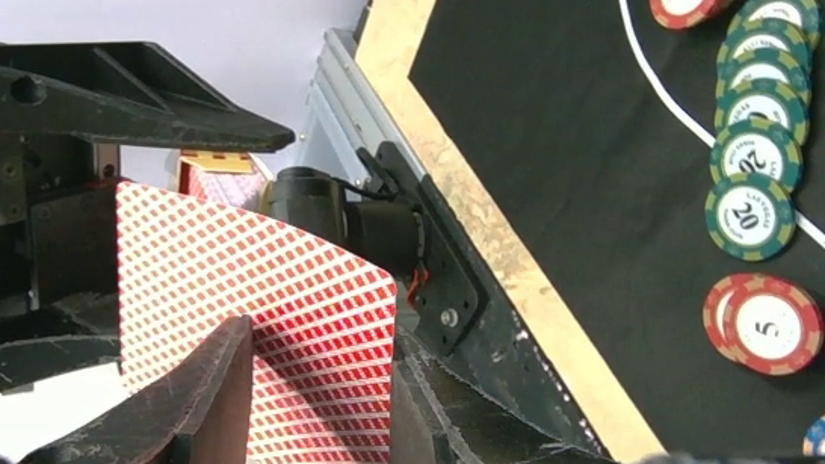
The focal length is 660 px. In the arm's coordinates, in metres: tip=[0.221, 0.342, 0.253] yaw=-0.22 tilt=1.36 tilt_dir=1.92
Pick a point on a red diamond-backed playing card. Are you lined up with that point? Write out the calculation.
Red diamond-backed playing card: at (216, 262)
Going straight down, the gripper lands at: (311, 363)
Offset right in the picture ≈ -0.008 m
Offset up in the picture ≈ 0.024 m
Picture right, in the arm's axes = (cos(yaw), sin(yaw)) = (cos(-0.22), sin(-0.22)) = (0.976, -0.218)
Picture up, in the arm's axes = (-sin(yaw), cos(yaw)) = (0.218, 0.976)
Move = offset right × picture right + offset up × picture up = -0.008 × (0.976, -0.218) + 0.024 × (0.218, 0.976) = (-0.003, 0.025) m
Goal = tip + move = (0.221, 0.342) + (-0.003, 0.025) = (0.218, 0.367) m
Length of the move = √((-0.003)² + 0.025²) = 0.025 m
Lined up (within 0.02 m)? 0.025 ≥ 0.02, so no
